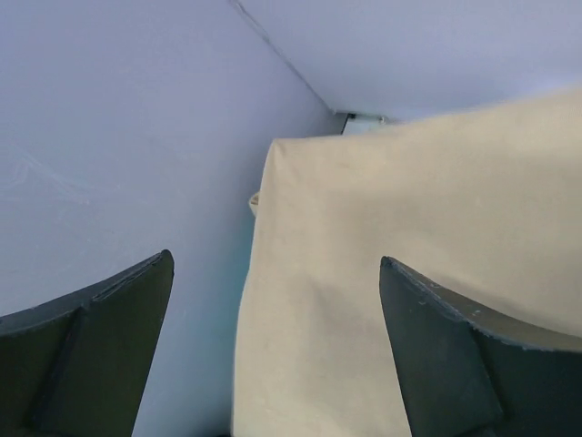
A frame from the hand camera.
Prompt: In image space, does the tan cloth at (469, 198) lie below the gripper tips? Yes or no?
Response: no

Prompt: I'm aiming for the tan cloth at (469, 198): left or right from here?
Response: right

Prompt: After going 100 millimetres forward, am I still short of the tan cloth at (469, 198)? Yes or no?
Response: no

